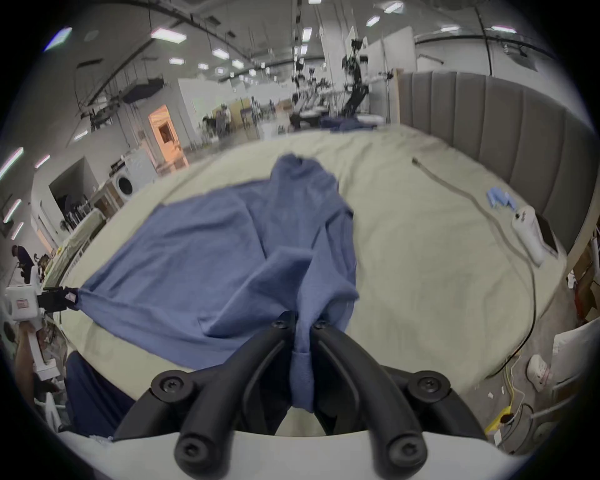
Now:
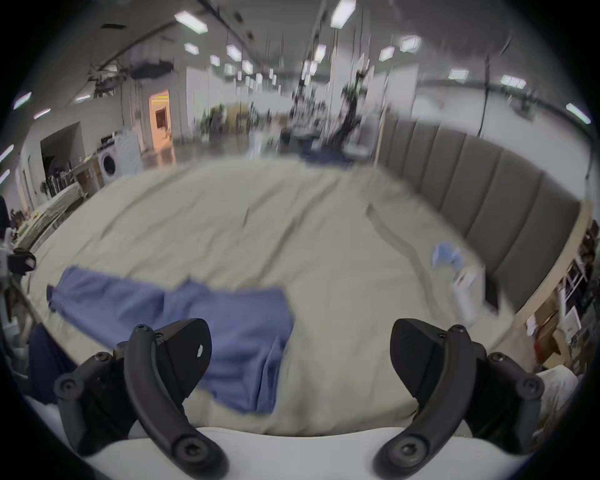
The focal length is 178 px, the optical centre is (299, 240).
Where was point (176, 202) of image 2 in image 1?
[205, 190]
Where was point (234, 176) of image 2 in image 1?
[261, 155]
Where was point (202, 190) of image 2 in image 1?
[230, 173]
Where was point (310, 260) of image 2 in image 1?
[380, 212]
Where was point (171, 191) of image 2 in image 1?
[196, 183]
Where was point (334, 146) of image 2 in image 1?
[348, 117]
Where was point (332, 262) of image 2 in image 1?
[402, 211]
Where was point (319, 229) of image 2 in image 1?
[375, 182]
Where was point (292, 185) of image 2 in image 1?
[326, 151]
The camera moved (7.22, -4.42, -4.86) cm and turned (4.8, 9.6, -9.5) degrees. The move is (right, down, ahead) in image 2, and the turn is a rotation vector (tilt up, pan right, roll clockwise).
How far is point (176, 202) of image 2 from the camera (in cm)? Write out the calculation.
Same point in image 1: (205, 190)
Lens distortion: too large to triangulate
Estimated depth ≈ 51.8 cm
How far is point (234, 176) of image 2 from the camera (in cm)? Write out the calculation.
Same point in image 1: (261, 155)
Lens distortion: too large to triangulate
Estimated depth ≈ 73.0 cm
